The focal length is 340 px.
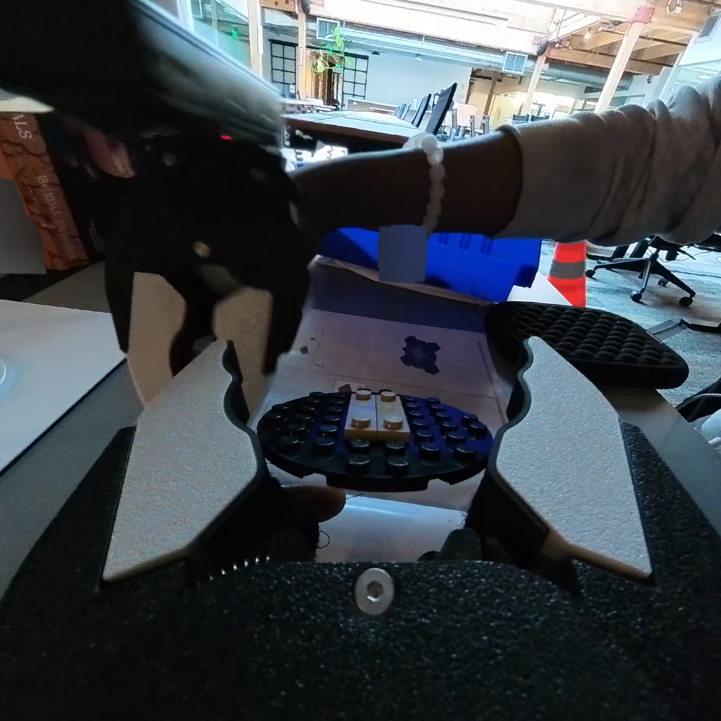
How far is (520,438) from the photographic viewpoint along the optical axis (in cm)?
7.7

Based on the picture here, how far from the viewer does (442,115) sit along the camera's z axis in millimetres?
1763

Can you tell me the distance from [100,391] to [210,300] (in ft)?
0.39

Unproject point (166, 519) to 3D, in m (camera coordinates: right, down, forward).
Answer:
(-0.036, 0.029, 0.066)

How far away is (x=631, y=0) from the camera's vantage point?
415.7 centimetres

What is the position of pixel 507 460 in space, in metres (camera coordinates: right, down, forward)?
(0.032, 0.021, 0.073)

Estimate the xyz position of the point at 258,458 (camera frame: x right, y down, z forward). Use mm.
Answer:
(-22, 21, 75)

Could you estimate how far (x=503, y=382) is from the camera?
27.9cm

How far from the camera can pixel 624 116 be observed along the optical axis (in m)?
0.24

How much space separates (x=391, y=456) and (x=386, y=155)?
0.732 feet

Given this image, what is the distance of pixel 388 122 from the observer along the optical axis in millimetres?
2185

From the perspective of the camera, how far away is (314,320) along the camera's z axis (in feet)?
1.08

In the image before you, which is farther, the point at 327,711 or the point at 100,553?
the point at 100,553

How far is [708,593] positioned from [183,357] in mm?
191

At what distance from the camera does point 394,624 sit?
0.05 metres

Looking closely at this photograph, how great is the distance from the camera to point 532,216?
28.2cm

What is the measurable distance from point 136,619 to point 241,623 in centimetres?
1.8

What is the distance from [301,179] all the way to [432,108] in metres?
2.54

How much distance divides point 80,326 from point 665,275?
330.4 centimetres
